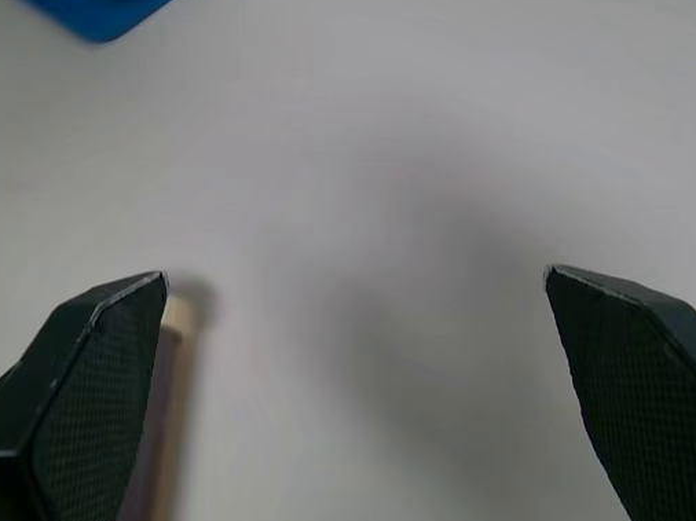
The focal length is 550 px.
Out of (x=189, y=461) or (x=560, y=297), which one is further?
(x=189, y=461)

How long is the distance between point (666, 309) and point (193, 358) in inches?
6.47

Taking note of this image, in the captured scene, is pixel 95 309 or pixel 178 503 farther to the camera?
pixel 178 503

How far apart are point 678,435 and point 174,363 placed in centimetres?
16.7

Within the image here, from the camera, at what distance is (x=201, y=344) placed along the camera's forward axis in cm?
20.4

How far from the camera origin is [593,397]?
0.290ft

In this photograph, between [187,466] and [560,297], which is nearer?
[560,297]

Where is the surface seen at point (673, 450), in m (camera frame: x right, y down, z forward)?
(0.040, 0.023, 0.070)

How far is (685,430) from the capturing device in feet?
0.22

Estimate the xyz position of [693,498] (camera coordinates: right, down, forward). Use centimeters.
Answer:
(4.0, 2.7, 6.6)

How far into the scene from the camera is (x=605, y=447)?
0.279 feet

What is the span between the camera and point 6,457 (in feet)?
0.17

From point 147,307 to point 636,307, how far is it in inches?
2.88

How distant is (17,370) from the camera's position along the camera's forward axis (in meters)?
0.06

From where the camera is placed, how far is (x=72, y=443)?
2.41 inches

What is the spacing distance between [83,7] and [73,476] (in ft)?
0.95

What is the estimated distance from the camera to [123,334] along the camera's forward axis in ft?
0.26

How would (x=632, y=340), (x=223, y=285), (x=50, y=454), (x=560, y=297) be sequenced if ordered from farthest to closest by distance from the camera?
1. (x=223, y=285)
2. (x=560, y=297)
3. (x=632, y=340)
4. (x=50, y=454)

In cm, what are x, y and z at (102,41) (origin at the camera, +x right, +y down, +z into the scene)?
(-13.3, -11.8, 28.0)

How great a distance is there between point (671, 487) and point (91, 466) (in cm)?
7.1

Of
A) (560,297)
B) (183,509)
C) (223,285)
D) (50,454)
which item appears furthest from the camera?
(223,285)

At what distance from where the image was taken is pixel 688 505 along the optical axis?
0.07 m

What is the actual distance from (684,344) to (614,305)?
0.01 m
